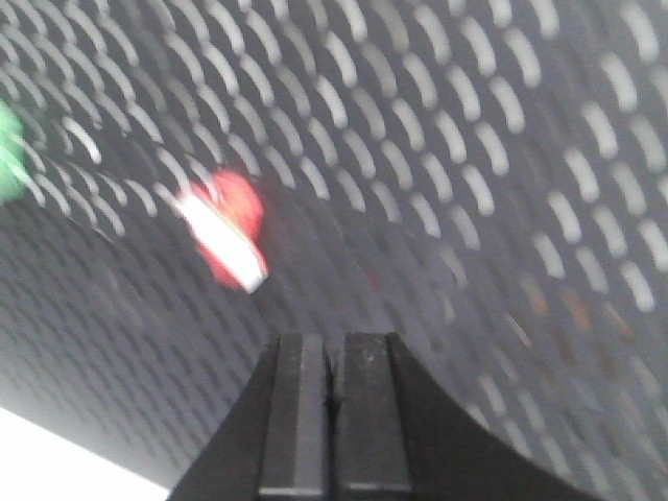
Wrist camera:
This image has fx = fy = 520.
How much distance separates the camera from the blurred red switch at (x=224, y=235) (mm)?
Answer:
roughly 229 mm
Depth-wise, which is further back, the spot at (x=502, y=98) or the spot at (x=138, y=42)?
Answer:
the spot at (x=138, y=42)
What distance separates the black perforated panel at (x=470, y=157) from the camera (mm)?
Answer:
roughly 196 mm
Distance of the spot at (x=642, y=429) from the lens (mm)?
Answer:
roughly 209 mm
Which has the lower depth value, the spot at (x=359, y=124) or the spot at (x=252, y=476)?
Answer:
the spot at (x=252, y=476)
